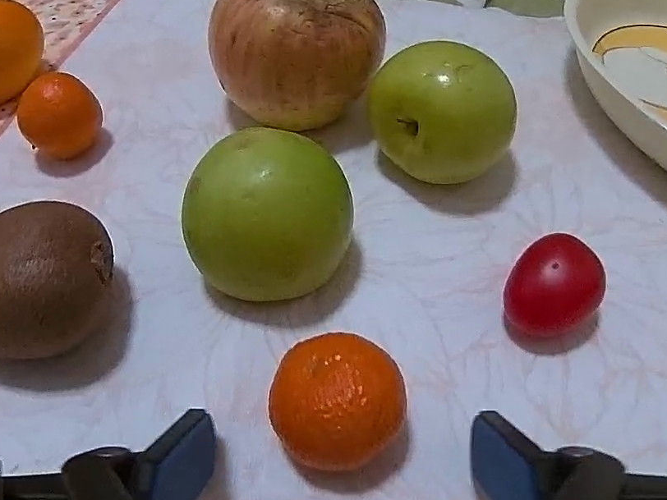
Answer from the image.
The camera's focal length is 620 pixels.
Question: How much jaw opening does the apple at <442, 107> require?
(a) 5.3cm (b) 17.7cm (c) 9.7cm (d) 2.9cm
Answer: a

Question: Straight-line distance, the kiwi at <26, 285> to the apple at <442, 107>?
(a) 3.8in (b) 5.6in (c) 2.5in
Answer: b

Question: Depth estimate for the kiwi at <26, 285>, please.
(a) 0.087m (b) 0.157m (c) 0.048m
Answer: b

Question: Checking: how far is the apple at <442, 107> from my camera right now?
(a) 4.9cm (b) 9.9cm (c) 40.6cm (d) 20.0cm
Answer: d

